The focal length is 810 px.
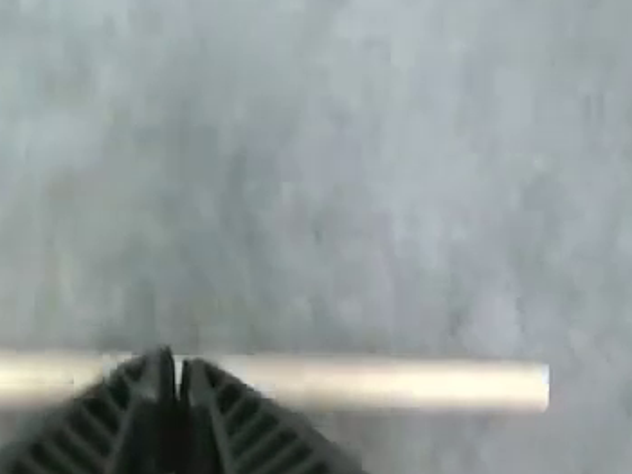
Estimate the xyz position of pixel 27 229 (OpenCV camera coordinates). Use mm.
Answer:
(-53, -1, 146)

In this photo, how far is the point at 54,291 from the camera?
14.2 centimetres

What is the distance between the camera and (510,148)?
0.19 meters

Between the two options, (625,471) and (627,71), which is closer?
(625,471)

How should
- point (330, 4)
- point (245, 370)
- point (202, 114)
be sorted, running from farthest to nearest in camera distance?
point (330, 4)
point (202, 114)
point (245, 370)

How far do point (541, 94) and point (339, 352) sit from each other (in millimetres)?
86

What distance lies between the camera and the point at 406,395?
0.15m

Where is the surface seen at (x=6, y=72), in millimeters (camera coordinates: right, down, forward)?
(-63, -34, 161)

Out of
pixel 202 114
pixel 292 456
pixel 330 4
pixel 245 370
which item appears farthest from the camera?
pixel 330 4

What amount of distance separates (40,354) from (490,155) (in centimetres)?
10.5

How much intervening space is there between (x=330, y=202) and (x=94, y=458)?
80 mm

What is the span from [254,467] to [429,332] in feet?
0.20

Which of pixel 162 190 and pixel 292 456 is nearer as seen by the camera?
pixel 292 456

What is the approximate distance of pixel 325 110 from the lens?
0.584 feet

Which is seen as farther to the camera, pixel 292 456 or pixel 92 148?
pixel 92 148

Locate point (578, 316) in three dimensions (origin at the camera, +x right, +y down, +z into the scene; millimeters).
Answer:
(52, 16, 169)

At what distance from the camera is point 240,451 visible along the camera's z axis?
0.11 m

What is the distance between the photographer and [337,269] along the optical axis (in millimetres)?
160

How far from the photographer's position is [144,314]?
14.4 cm

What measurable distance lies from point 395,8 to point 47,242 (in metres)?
0.10

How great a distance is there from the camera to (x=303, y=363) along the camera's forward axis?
0.15 m

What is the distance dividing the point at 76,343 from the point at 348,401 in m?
0.05

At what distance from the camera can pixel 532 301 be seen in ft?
0.55
